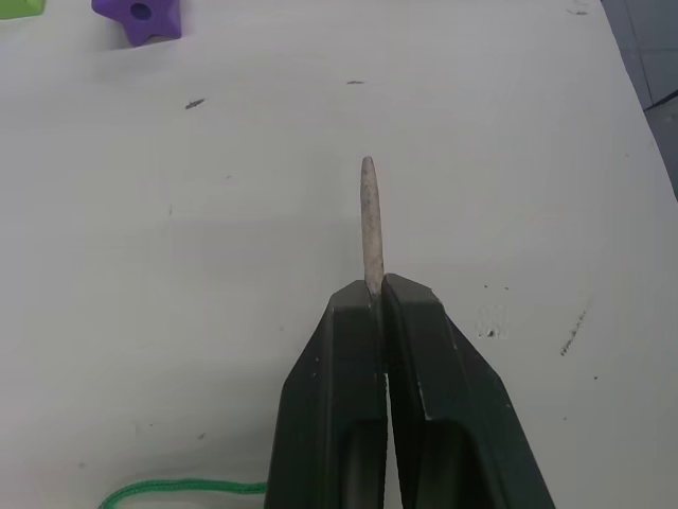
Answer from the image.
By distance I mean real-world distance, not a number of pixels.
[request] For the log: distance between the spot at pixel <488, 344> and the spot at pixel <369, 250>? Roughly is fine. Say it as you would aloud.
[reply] Five centimetres.
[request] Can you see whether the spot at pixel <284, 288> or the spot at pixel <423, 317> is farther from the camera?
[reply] The spot at pixel <284, 288>.
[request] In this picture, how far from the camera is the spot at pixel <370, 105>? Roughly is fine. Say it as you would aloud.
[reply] Fifteen centimetres.
